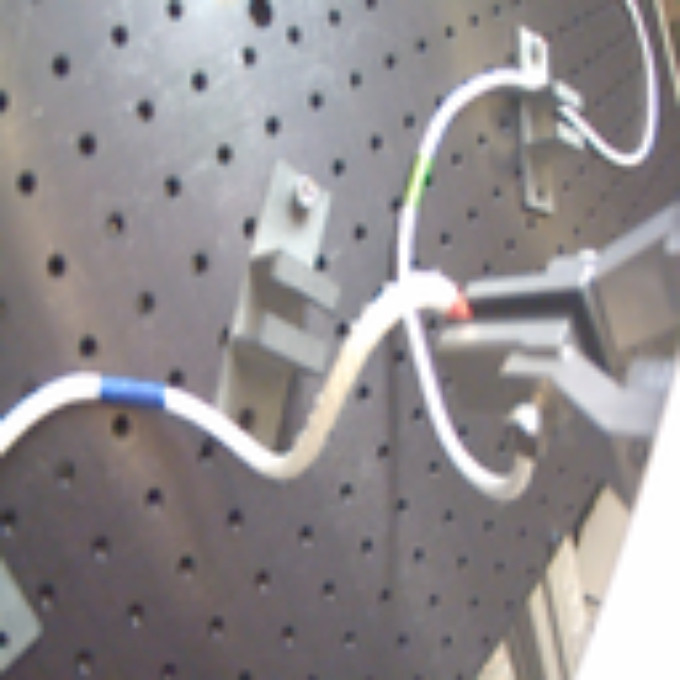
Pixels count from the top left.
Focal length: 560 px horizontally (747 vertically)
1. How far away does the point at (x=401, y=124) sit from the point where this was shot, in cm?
26.6 cm
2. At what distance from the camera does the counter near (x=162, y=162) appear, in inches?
7.8 in
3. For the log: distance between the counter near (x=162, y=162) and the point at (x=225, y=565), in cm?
12.2 cm
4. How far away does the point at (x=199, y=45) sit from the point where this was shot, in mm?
206 mm
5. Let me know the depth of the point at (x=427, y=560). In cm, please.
28.1 cm
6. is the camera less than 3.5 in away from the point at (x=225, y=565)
nope
